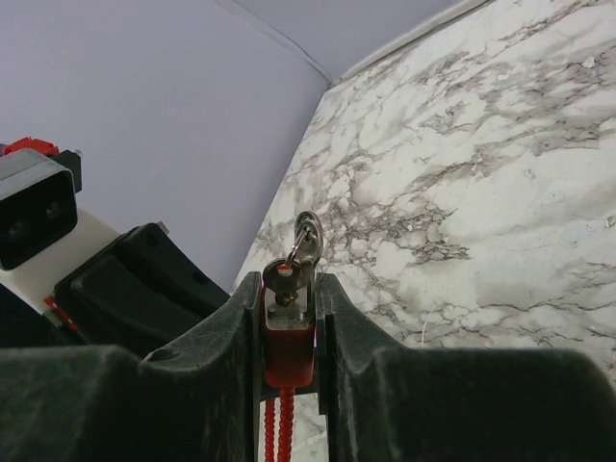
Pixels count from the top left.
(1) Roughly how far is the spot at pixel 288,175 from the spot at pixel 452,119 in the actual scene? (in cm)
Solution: About 43.7 centimetres
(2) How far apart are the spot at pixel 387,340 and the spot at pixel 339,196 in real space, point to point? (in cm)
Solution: About 49.4 centimetres
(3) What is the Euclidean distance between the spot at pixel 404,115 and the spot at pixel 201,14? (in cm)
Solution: About 50.1 centimetres
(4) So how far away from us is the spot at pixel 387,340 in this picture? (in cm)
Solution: About 8.2 centimetres
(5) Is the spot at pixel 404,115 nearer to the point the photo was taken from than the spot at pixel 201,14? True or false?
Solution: True
